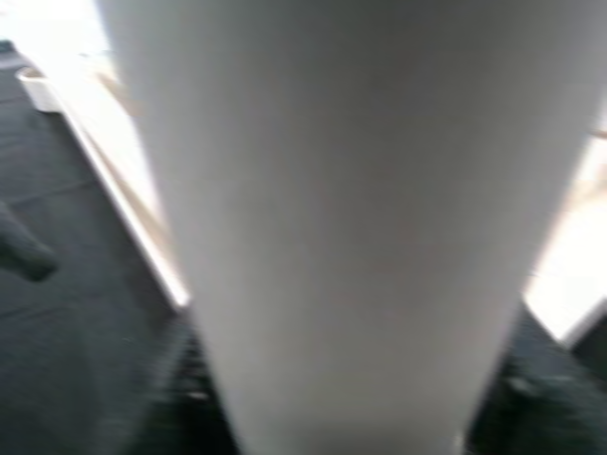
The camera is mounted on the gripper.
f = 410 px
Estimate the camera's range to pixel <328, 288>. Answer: About 5.3 cm.
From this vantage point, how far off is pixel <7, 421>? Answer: About 19.4 cm.
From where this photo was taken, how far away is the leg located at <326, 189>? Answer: About 4.6 cm.
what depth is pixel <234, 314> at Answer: About 6.1 cm.
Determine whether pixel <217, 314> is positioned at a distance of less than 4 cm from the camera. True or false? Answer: False.
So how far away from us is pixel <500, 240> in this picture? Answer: About 5.2 cm.
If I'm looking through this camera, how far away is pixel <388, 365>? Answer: About 6.0 cm.
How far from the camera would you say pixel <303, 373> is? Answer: About 6.2 cm.
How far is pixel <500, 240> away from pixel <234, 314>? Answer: About 3.8 cm.
